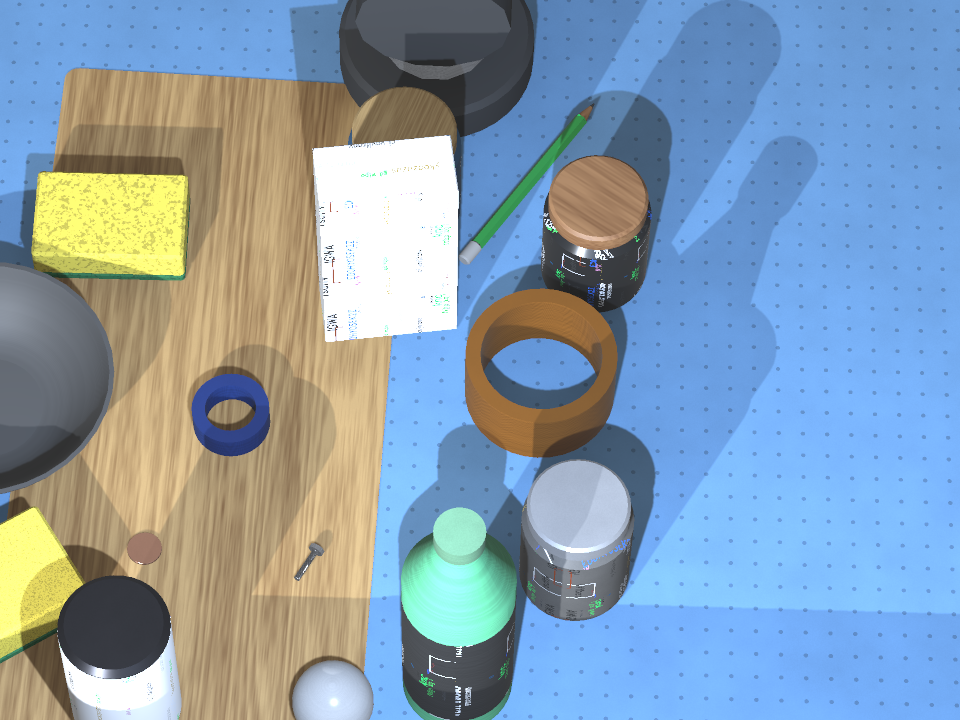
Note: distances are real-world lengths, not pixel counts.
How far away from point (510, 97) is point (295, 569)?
0.36 metres

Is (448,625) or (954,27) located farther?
(954,27)

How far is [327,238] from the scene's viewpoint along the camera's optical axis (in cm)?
243.3

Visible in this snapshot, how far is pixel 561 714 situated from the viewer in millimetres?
2431

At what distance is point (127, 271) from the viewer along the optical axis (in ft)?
8.39

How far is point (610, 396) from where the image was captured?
2501 millimetres

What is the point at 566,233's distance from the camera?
8.158ft

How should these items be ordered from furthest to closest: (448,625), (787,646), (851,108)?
(851,108) → (787,646) → (448,625)

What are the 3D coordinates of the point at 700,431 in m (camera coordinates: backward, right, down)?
(-2.523, 0.139, 0.045)

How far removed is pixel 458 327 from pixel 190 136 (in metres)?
0.23

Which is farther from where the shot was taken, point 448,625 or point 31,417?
point 31,417

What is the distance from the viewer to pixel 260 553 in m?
2.48

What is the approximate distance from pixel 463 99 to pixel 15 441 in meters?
0.37

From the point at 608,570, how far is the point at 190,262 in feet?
1.21

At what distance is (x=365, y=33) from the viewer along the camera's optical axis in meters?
2.53

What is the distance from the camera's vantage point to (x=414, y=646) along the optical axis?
2.34 metres

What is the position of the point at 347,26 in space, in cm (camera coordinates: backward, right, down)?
(-262.0, -8.7, -21.8)
